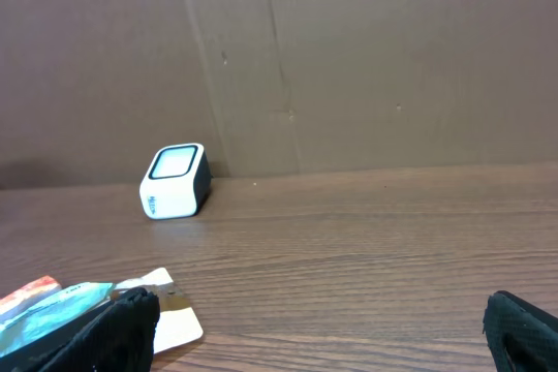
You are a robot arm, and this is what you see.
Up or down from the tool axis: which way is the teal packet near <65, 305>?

down

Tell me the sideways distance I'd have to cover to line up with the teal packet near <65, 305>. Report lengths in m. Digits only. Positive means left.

+0.250

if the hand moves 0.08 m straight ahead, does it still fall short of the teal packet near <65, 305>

Yes.

